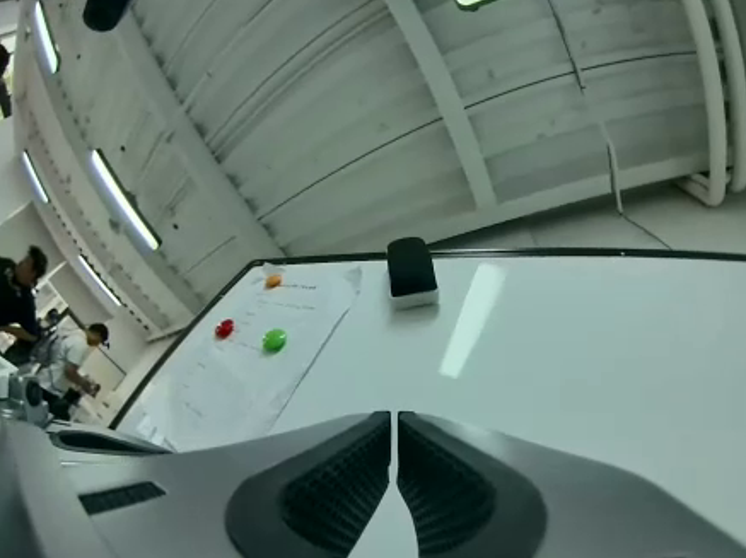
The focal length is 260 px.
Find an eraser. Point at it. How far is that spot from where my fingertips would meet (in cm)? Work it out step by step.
Where the fingertips would meet: at (379, 402), depth ≈ 10.7 cm
Eraser: at (412, 268), depth ≈ 28.7 cm
Forward = object depth - fingertip depth = 28.7 - 10.7 = 18.0 cm
Right of the fingertips ≈ 2.6 cm
Down from the fingertips ≈ -6.7 cm
Straight-line distance = sqrt(forward^2 + right^2 + down^2) = sqrt(18.0^2 + 2.6^2 + (-6.7)^2) = 19.4 cm
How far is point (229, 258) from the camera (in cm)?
224.4
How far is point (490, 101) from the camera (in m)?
1.10
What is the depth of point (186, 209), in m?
1.98
